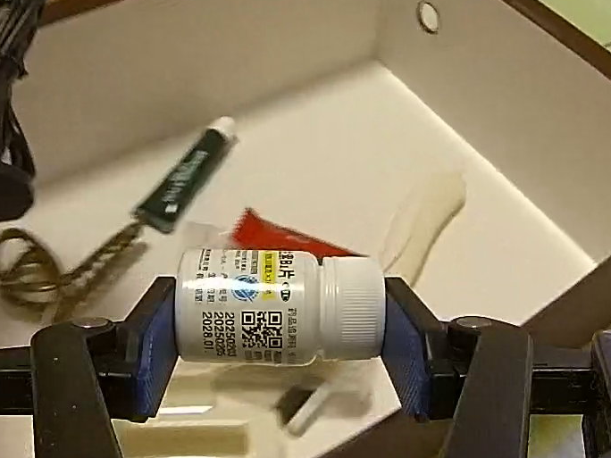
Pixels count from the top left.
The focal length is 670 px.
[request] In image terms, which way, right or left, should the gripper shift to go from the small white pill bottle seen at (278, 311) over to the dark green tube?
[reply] left
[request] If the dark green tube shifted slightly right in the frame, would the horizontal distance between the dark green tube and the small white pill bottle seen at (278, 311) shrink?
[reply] yes
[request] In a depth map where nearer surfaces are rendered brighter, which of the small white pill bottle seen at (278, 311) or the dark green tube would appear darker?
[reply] the dark green tube
